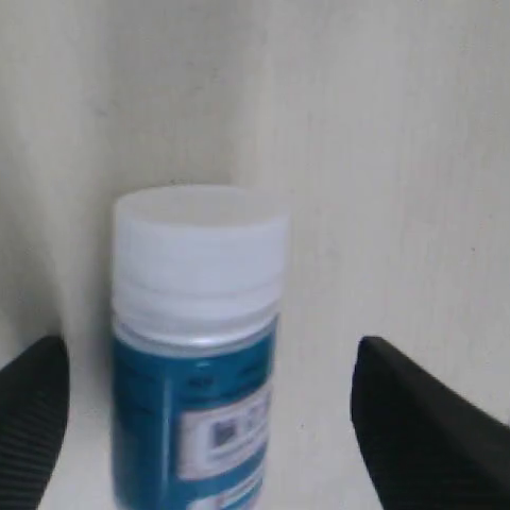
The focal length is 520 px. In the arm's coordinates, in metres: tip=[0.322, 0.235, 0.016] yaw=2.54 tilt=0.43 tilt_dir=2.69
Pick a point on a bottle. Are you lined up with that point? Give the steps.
Bottle: at (198, 340)
Spot straight below the gripper: (216, 371)
Offset right in the picture: about -0.010 m
Offset up in the picture: about 0.017 m
Picture right, in the arm's axes = (cos(yaw), sin(yaw)) = (cos(2.54), sin(2.54)) = (-0.824, 0.566)
Picture up, in the arm's axes = (-sin(yaw), cos(yaw)) = (-0.566, -0.824)
Move = offset right * picture right + offset up * picture up = -0.010 * (-0.824, 0.566) + 0.017 * (-0.566, -0.824) = (-0.001, -0.020) m
New position = tip + move = (0.322, 0.235) + (-0.001, -0.020) = (0.321, 0.215) m
Length of the move = sqrt((-0.001)^2 + (-0.020)^2) = 0.02002 m
Lined up (within 0.02 m)? 0.02002 >= 0.02, so no
